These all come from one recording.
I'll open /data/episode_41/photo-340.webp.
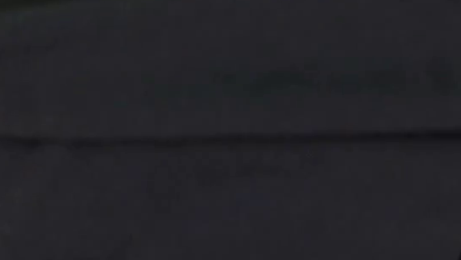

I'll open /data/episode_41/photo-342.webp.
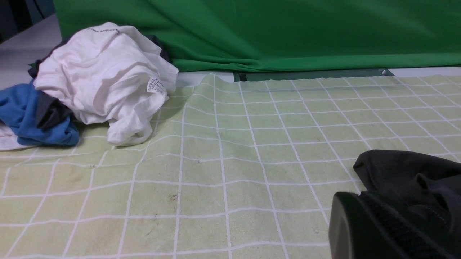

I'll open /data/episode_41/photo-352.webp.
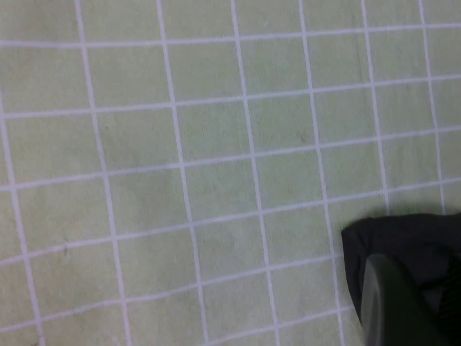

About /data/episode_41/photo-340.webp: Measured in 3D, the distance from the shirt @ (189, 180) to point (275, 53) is 58 millimeters.
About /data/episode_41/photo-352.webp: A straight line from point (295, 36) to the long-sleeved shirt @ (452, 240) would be 184 millimeters long.
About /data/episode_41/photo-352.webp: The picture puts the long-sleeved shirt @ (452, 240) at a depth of 305 millimeters.
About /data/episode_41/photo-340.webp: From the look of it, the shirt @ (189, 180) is 263 millimeters from the camera.
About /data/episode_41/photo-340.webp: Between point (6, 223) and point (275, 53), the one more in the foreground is point (6, 223).
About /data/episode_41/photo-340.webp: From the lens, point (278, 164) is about 281 millimeters away.
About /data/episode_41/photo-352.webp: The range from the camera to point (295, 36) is 298 millimeters.
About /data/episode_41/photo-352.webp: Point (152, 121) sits 277 millimeters from the camera.
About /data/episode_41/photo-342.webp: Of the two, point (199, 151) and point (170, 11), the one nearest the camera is point (199, 151).
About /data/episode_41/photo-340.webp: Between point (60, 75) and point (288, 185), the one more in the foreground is point (60, 75).
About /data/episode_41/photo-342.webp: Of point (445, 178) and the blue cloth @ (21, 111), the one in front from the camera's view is point (445, 178).
